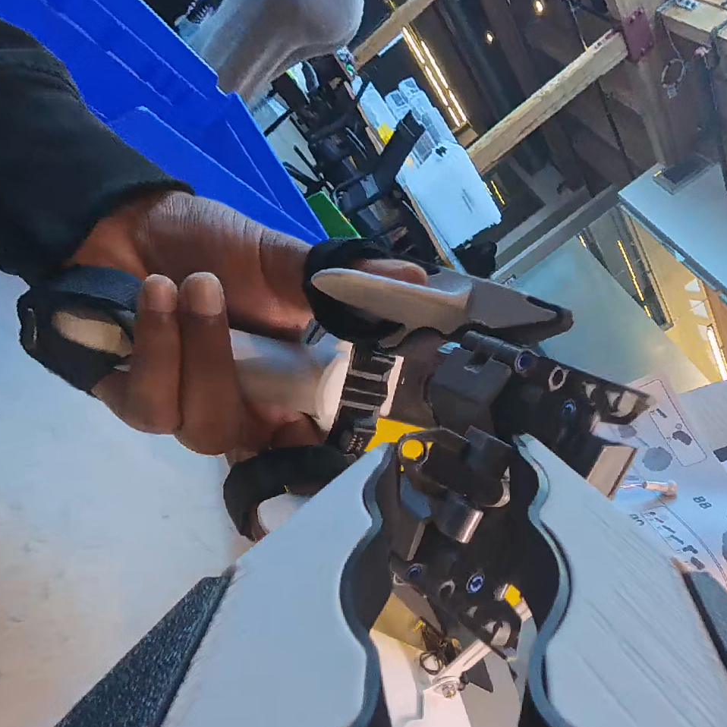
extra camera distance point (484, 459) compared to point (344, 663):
6 centimeters
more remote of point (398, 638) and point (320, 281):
Point (398, 638)
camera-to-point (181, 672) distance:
7 centimeters
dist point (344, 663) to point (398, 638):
43 centimeters
